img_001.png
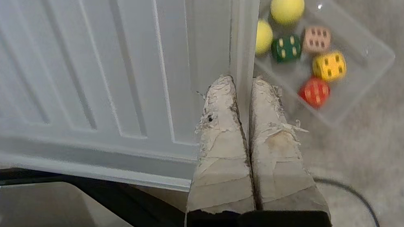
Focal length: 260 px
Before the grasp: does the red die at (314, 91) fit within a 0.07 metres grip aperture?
Yes

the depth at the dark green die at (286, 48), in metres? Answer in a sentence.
The distance from the camera to the dark green die at (286, 48) is 0.503 metres.

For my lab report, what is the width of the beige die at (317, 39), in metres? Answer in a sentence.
The width of the beige die at (317, 39) is 0.054 metres.

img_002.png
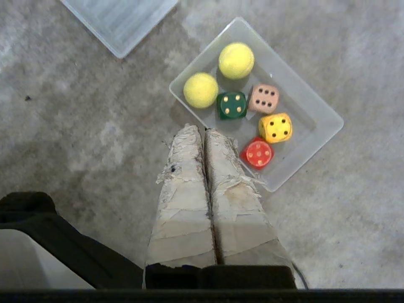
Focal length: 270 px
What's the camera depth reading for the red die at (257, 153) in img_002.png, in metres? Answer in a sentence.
The distance between the camera and the red die at (257, 153) in img_002.png comes out to 0.492 metres.

